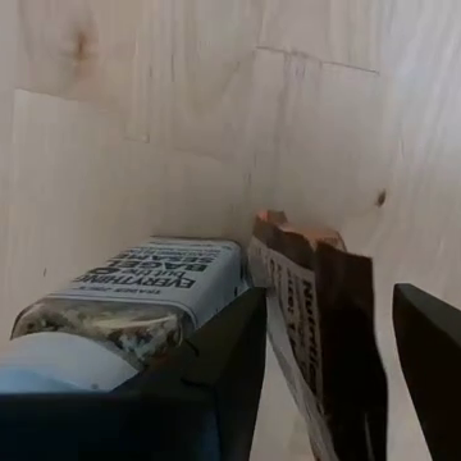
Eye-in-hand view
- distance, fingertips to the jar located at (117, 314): 0.051 meters
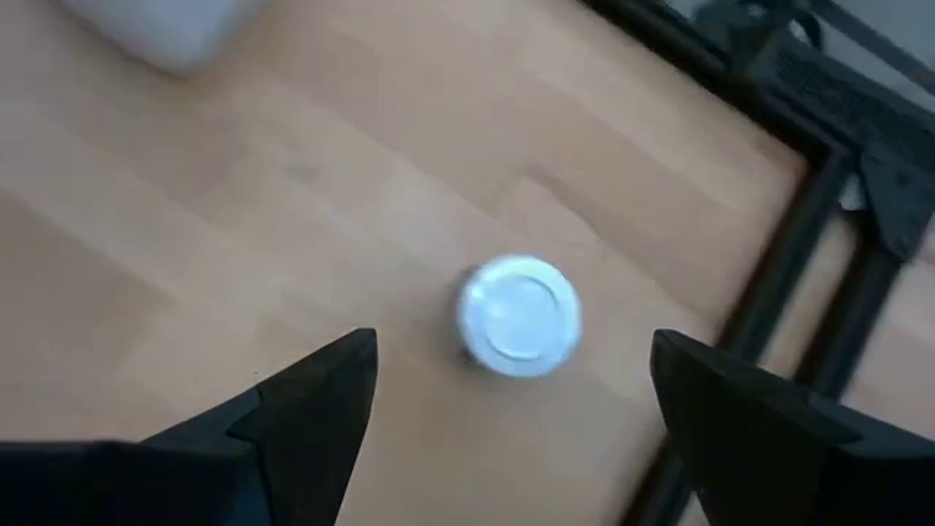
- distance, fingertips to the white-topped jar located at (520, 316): 0.064 meters
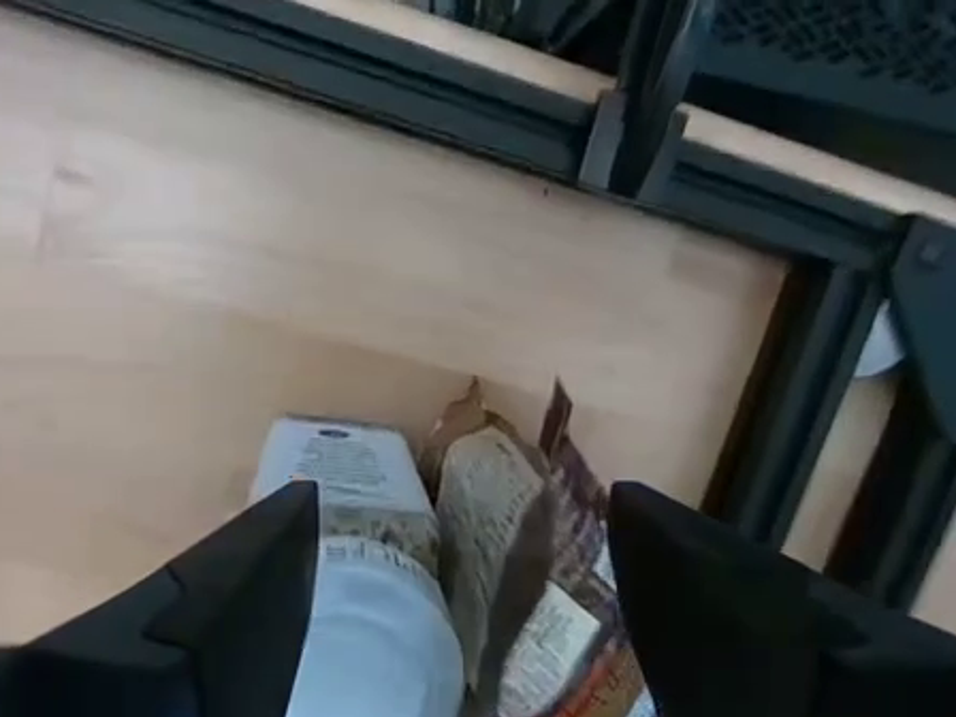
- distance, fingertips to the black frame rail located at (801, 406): 0.155 meters
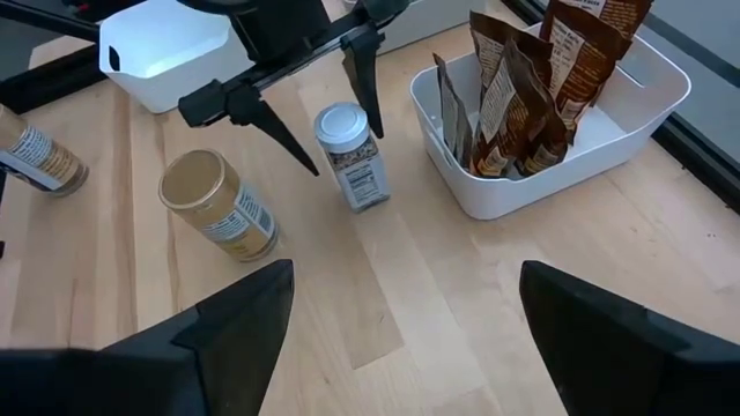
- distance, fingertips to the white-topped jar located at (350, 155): 0.205 meters
